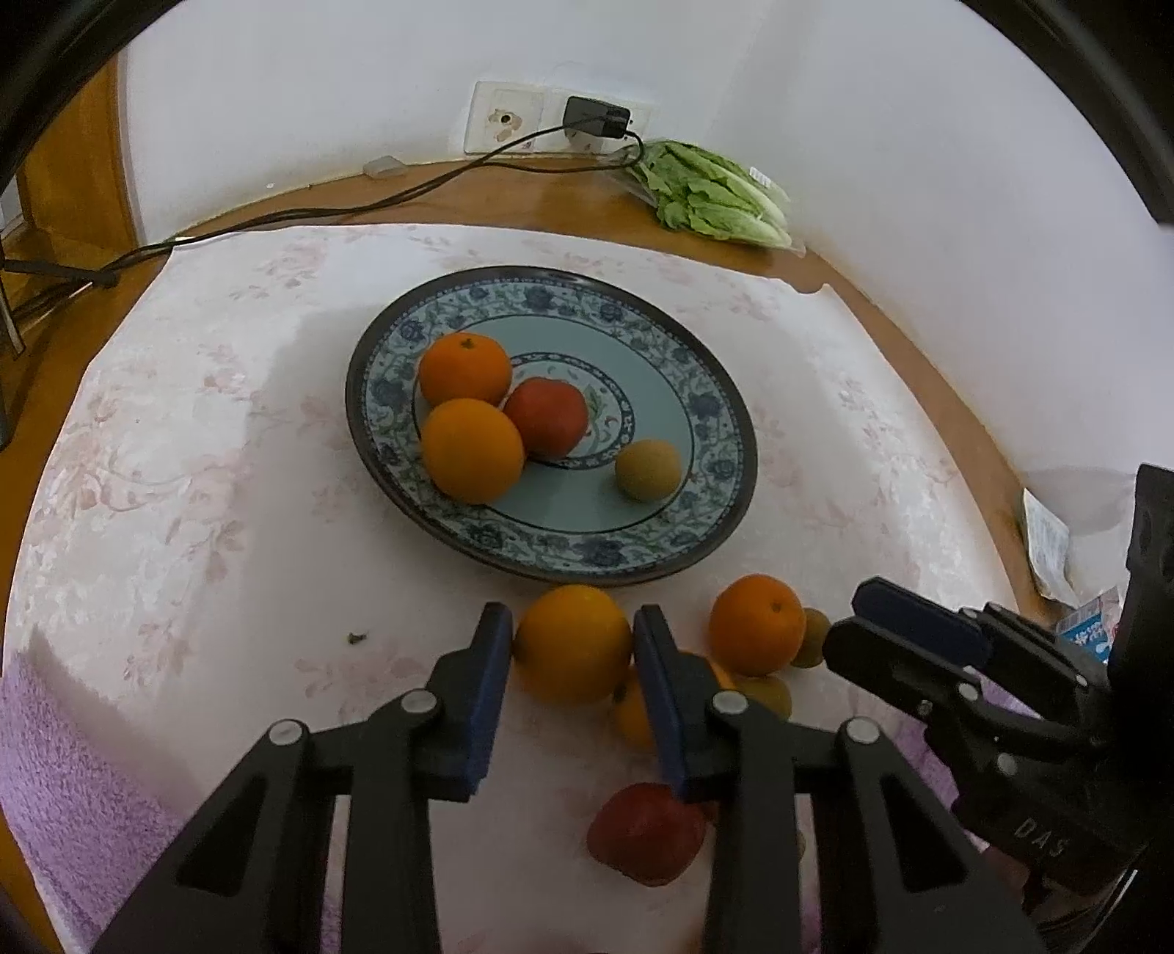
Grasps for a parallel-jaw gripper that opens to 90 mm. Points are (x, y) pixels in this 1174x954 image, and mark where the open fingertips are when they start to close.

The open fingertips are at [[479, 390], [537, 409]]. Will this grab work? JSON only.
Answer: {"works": true}

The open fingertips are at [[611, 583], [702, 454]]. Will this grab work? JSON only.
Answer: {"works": false, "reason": "too_narrow"}

